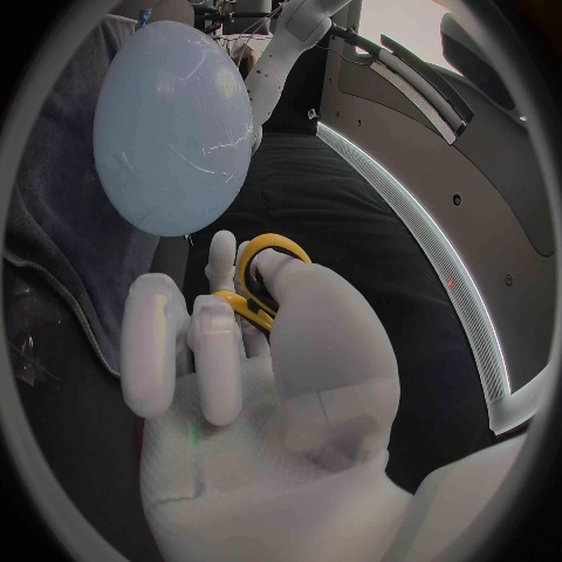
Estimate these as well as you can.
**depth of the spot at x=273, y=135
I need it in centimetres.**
About 193.9 centimetres

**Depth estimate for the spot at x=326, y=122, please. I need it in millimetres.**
About 1996 millimetres

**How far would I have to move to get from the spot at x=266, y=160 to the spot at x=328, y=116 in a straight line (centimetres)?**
About 154.2 centimetres

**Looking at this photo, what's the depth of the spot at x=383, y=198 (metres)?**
About 1.389 metres

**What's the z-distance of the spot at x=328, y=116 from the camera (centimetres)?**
About 190.8 centimetres

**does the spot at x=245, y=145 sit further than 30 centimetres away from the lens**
No

